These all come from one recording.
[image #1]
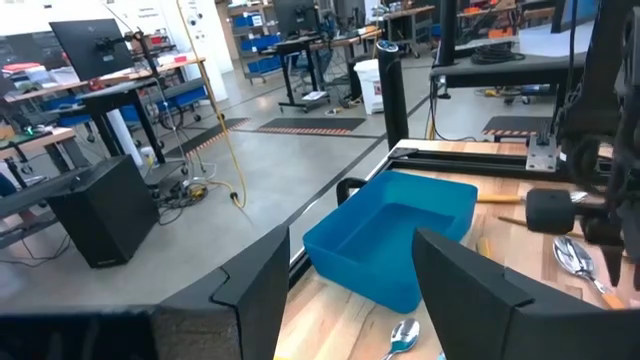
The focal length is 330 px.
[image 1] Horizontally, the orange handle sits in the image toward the right.
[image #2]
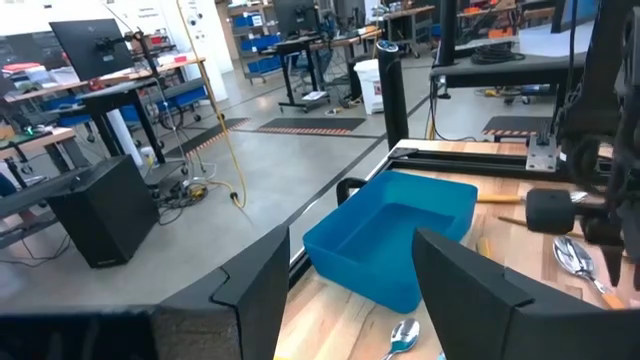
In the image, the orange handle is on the right.
